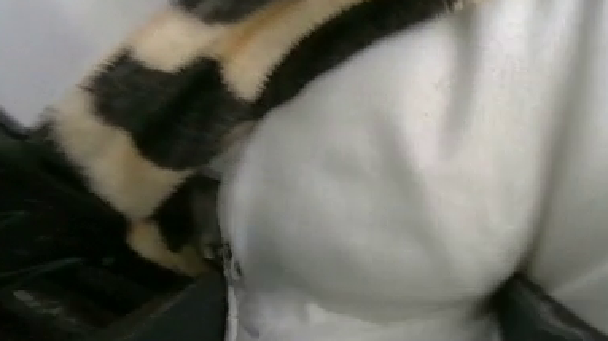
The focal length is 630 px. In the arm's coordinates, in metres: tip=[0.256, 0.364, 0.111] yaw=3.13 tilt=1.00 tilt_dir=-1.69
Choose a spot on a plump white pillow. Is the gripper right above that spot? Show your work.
Plump white pillow: pixel (594, 148)
Going straight down, the gripper lands at: (360, 290)
Offset right in the picture ≈ 0.043 m
Offset up in the picture ≈ 0.028 m
Picture right, in the arm's axes = (cos(yaw), sin(yaw)) = (cos(3.13), sin(3.13)) = (-1.000, 0.012)
Picture up, in the arm's axes = (-sin(yaw), cos(yaw)) = (-0.012, -1.000)
Move = offset right × picture right + offset up × picture up = 0.043 × (-1.000, 0.012) + 0.028 × (-0.012, -1.000) = (-0.043, -0.027) m
Target = tip + move = (0.256, 0.364) + (-0.043, -0.027) = (0.213, 0.337) m
Distance to move = √((-0.043)² + (-0.027)²) = 0.051 m
Lined up (within 0.02 m)? 0.051 ≥ 0.02, so no
